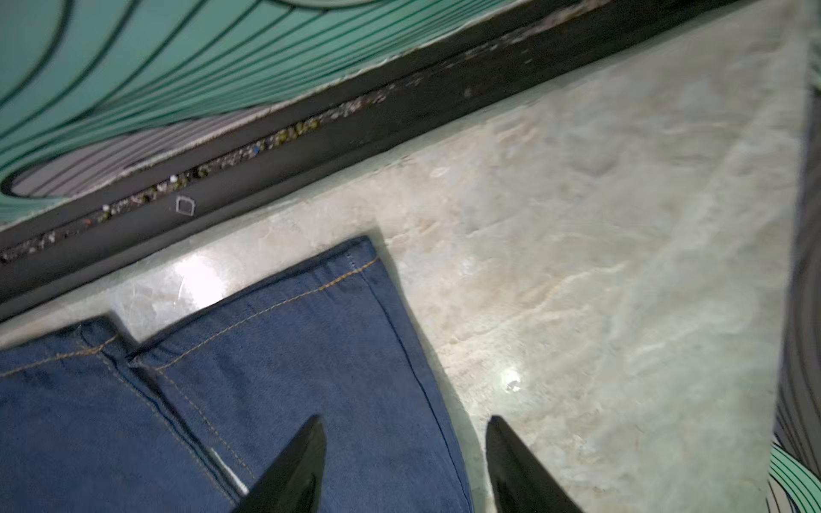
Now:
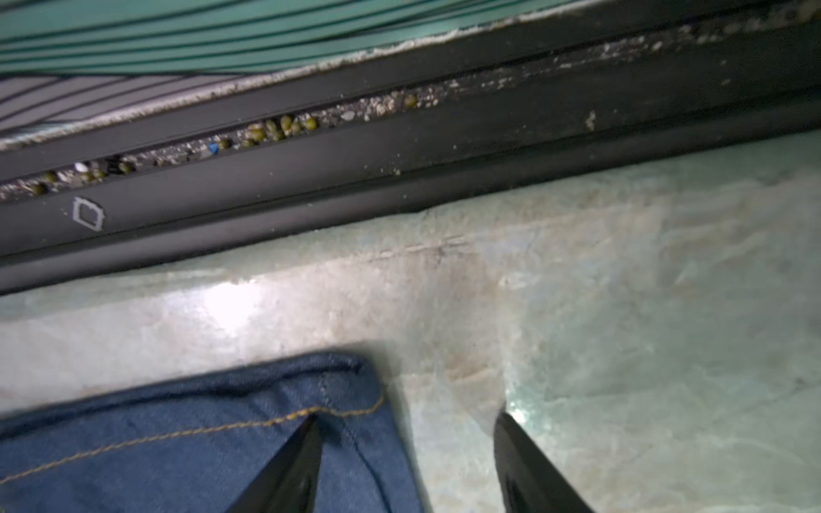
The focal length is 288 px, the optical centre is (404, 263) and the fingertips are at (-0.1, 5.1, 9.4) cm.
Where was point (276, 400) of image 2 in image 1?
[325, 272]
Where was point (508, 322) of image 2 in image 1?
[439, 194]
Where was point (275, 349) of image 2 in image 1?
[329, 236]
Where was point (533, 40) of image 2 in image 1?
[429, 56]
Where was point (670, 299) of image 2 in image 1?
[509, 167]
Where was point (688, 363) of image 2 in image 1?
[526, 198]
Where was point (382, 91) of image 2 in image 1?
[352, 98]
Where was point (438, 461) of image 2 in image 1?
[423, 285]
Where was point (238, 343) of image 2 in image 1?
[310, 237]
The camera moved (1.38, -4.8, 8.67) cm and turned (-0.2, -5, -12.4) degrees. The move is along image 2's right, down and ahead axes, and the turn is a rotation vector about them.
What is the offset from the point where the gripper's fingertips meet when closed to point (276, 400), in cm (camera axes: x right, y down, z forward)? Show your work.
Match in image 1: (325, 272)
Lens distortion: small
Corrected for the turn = (325, 272) rotated by (0.2, 5, 12.4) degrees = (351, 257)
Parallax in y = 257 - 400 = -143 px
Pixels from centre = 257 - 263 = -6 px
Depth = (focal length * move down - pixels from centre * move ahead) / parallax = (288 * (-4.8) - (-6) * 8.67) / (-143) = (-1382.4 - (-52.02)) / (-143) = -1330.38 / (-143) = 9.3 cm
Right of the camera ~ -4.1 cm
Down from the camera ~ 4.1 cm
Offset = (right, down, depth) - fingertips = (-4.1, 4.1, 9.3) - (-0.1, 5.1, 9.4) = (-4.0, -1.0, -0.1) cm
Would the fingertips close on that exact spot? maybe
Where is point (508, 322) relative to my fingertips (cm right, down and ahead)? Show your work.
Match in image 1: (439, 194)
Lens distortion: small, but non-square pixels can throw off triangulation
Estimated depth ~ 8.3 cm
Right of the camera = (x - centre x) * depth / focal length = (508 - 404) * 8.3 / 288 = 3.0 cm
Down from the camera = (y - centre y) * depth / focal length = (322 - 263) * 8.3 / 288 = 1.7 cm
Offset = (right, down, depth) - fingertips = (3.0, 1.7, 8.3) - (-0.1, 5.1, 9.4) = (3.1, -3.4, -1.1) cm
Would the fingertips close on that exact spot? no
